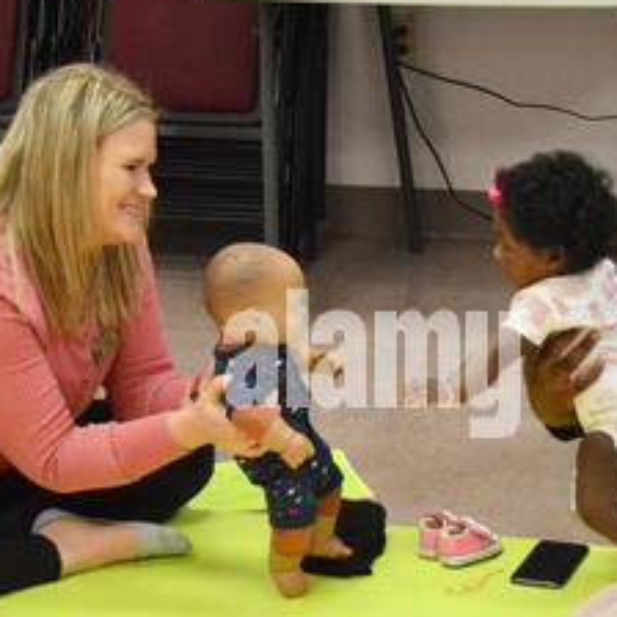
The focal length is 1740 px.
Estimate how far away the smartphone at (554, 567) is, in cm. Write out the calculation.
Edge pixels: (510, 581), (589, 548)
True size parallel to the image plane ≈ 11.0 cm
Size in the image = √((589 − 510)² + (581 − 548)²) = 86 px
Depth = focal length × true size ÷ size in the image = 1740 × 11.0 ÷ 86 = 222.6 cm
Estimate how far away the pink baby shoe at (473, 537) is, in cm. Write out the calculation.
Edge pixels: (436, 543), (502, 543)
True size parallel to the image plane ≈ 8.6 cm
Size in the image = 502 − 436 = 66 px
Depth = focal length × true size ÷ size in the image = 1740 × 8.6 ÷ 66 = 226.7 cm
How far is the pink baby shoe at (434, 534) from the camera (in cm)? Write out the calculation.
Edge pixels: (441, 509), (421, 557)
True size parallel to the image plane ≈ 6.9 cm
Size in the image = √((441 − 421)² + (557 − 509)²) = 52 px
Depth = focal length × true size ÷ size in the image = 1740 × 6.9 ÷ 52 = 230.9 cm
